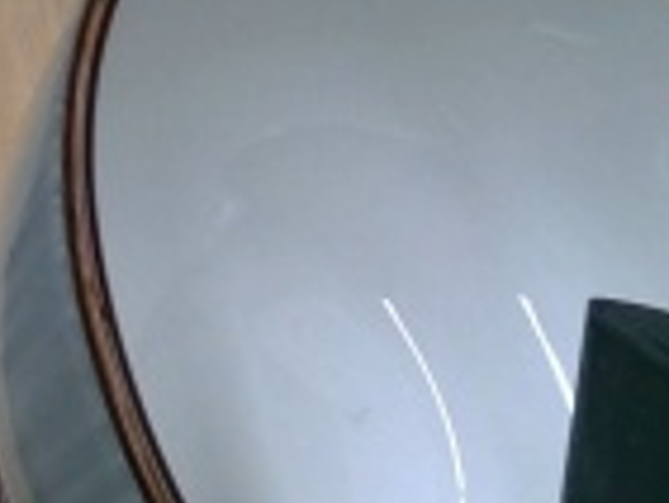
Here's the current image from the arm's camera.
Estimate the distance between the camera and point [595, 83]. Give it in cm.
16.7 cm.
At what distance from the camera does the white bowl located at [472, 344] appear? Give it in cm.
Its depth is about 17.1 cm.
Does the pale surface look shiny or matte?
Shiny
What's the 3D distance the white bowl located at [472, 344] to point [400, 92]? Give it in cm.
It's about 4.2 cm.
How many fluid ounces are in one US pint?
16 fluid ounces
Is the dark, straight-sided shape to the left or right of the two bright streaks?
Right
Give the depth of point [647, 116] relative to the camera. Give it in cm.
Point [647, 116] sits about 16.6 cm away.
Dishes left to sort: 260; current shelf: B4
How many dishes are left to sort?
260 dishes
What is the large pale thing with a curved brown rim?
A plate or bowl
